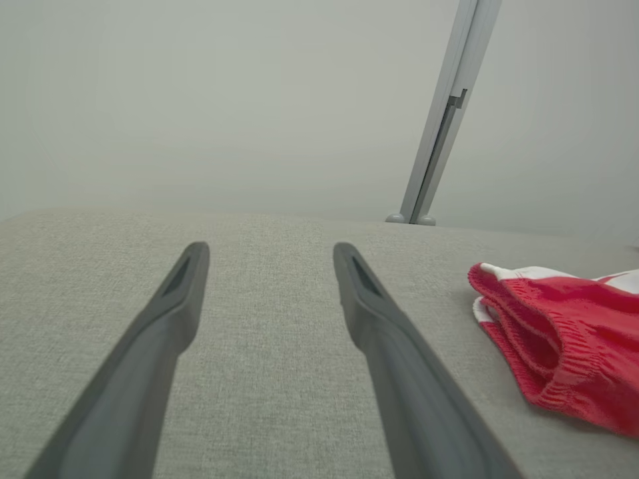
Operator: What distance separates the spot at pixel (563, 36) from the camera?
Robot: 22.8 inches
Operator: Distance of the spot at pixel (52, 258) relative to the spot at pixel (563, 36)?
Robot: 32.3 inches
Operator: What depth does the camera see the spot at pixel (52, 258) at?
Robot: 10.9 inches
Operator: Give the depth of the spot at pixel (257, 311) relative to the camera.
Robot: 9.8 inches
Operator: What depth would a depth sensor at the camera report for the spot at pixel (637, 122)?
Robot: 26.2 inches
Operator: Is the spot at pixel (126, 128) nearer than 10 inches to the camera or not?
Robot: no
